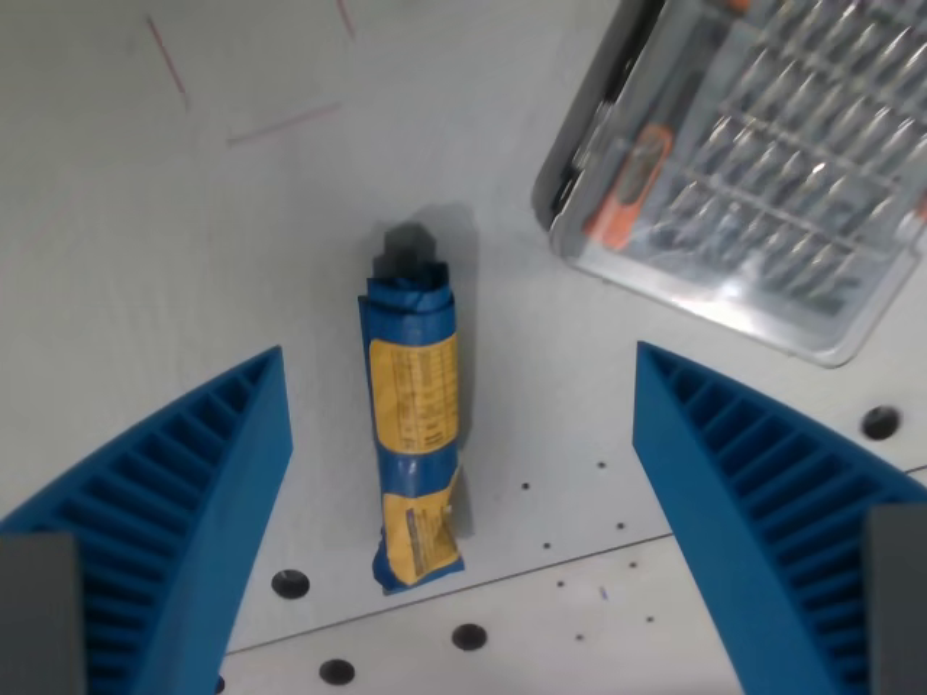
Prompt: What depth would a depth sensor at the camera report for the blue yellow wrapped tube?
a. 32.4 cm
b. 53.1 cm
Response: a. 32.4 cm

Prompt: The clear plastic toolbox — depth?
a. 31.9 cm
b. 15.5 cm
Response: a. 31.9 cm

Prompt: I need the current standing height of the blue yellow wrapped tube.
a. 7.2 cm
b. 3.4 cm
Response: b. 3.4 cm

